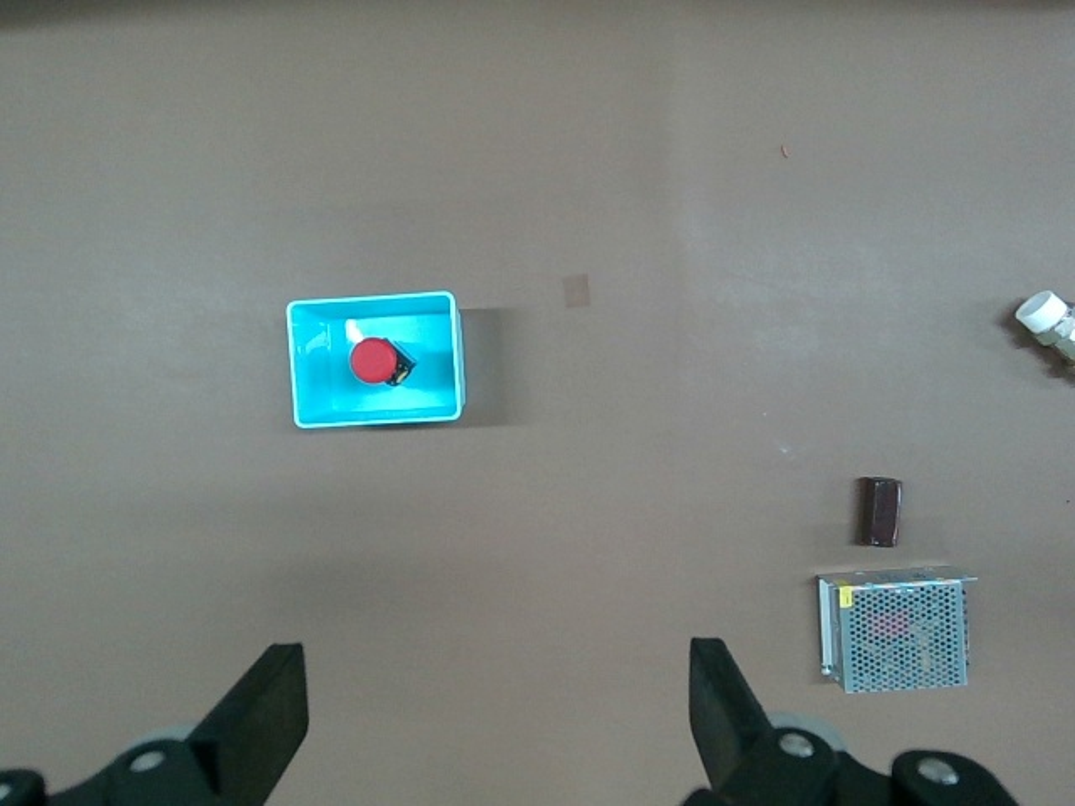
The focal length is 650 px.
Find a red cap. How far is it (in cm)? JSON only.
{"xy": [375, 360], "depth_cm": 53.9}
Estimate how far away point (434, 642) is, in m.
0.631
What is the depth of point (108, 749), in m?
0.650
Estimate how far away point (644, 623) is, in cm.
62.2
